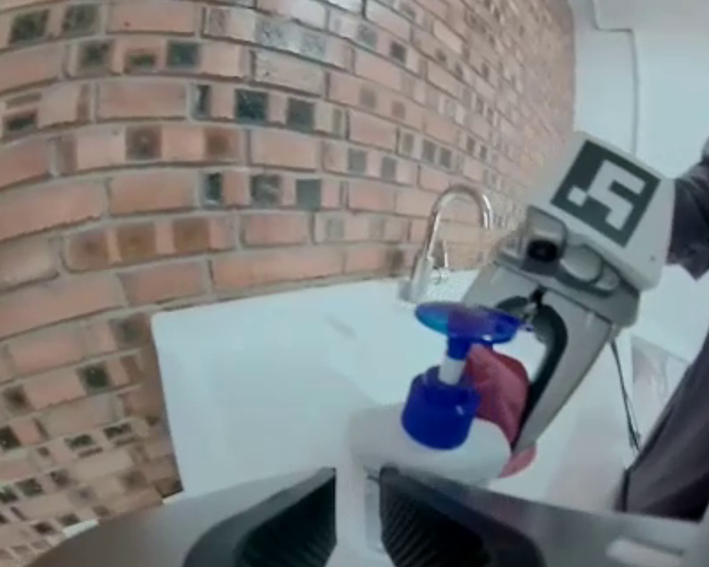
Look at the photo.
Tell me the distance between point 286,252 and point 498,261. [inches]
13.9 in

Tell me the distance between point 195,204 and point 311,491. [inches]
15.2 in

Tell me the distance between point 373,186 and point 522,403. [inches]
18.9 in

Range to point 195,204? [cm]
34.4 cm

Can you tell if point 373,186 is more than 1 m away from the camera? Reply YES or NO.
NO

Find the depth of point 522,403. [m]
0.122 m

